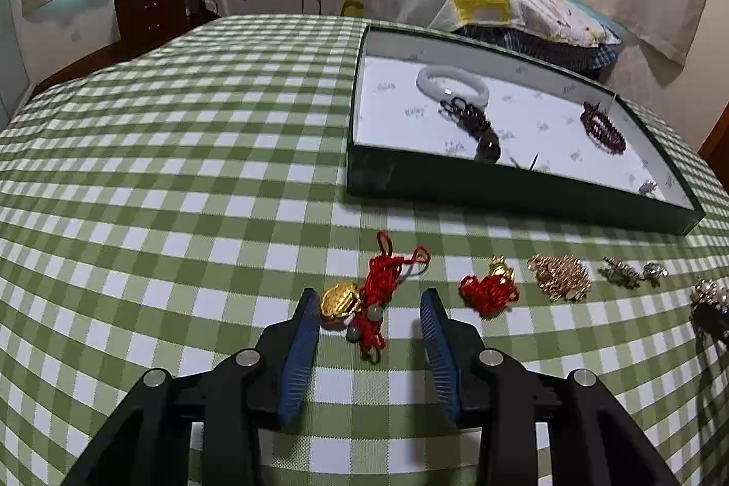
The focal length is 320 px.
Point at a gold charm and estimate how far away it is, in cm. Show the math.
Position in the image: (340, 301)
Opposite edges: (335, 284), (344, 318)
Size in the image = sqrt((344 - 335)^2 + (318 - 284)^2) = 35 px
True size ≈ 1.5 cm
Distance from the camera = focal length * true size / size in the image = 320 * 1.5 / 35 = 13.7 cm
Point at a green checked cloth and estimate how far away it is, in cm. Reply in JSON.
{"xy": [159, 208], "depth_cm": 15.3}
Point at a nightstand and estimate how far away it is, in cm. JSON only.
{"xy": [151, 12], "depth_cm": 124.9}
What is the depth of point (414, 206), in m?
0.176
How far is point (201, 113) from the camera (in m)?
0.214
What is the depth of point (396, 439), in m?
0.100
